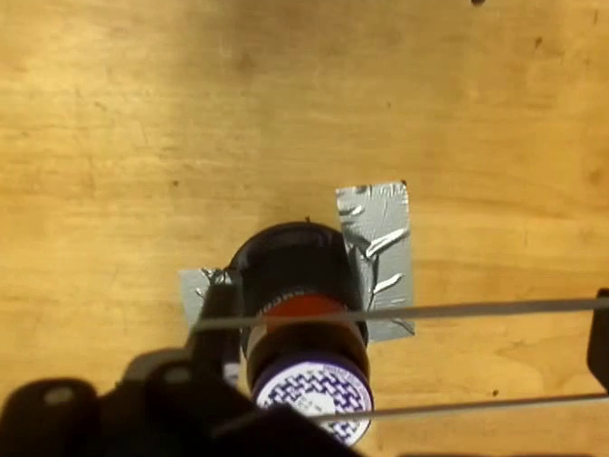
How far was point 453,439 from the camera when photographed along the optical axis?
54.1 centimetres

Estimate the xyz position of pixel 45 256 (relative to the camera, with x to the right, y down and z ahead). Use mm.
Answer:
(-179, 19, 457)

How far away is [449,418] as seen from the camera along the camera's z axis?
0.532 m

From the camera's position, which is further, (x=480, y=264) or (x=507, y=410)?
(x=507, y=410)

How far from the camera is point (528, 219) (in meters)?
0.467

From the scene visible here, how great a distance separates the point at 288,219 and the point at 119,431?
0.350m

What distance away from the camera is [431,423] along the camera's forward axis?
1.749 ft

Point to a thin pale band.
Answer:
(480, 309)

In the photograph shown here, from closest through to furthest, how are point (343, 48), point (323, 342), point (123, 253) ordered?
1. point (323, 342)
2. point (343, 48)
3. point (123, 253)

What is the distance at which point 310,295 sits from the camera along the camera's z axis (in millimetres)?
385

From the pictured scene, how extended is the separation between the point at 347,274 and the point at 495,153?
12.9 cm

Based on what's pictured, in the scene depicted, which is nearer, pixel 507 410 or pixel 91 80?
pixel 91 80

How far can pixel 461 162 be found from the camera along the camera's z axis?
0.445 metres

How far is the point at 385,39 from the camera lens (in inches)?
16.04

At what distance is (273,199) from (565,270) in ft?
0.716

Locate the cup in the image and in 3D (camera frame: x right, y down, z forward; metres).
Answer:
[295, 275], at (-0.006, 0.029, 0.404)

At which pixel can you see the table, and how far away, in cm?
(483, 231), 46.8 cm

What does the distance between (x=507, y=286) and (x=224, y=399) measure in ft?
1.355

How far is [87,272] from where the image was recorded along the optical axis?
0.464 meters

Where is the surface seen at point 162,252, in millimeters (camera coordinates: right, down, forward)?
(-99, 17, 461)
